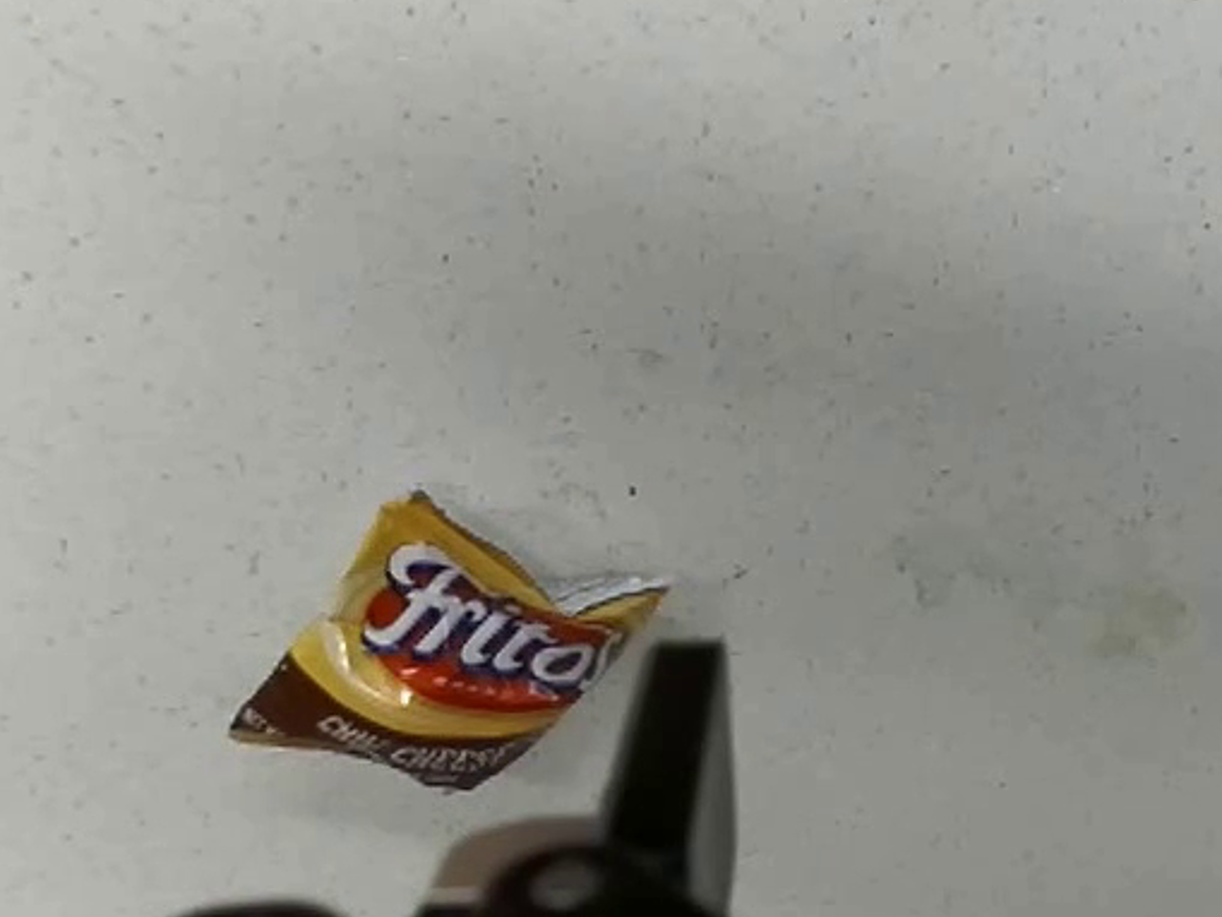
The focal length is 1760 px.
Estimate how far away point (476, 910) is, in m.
0.115
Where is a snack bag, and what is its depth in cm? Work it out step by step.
Pixel: (454, 649)
Edges: (342, 585), (549, 729)
Size in pixels = √((549 − 342)² + (729 − 585)²) = 252 px
Real size ≈ 9.6 cm
Depth = focal length × real size / size in pixels = 1760 × 9.6 / 252 = 67.0 cm
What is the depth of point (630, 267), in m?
0.617
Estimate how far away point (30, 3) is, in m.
0.545
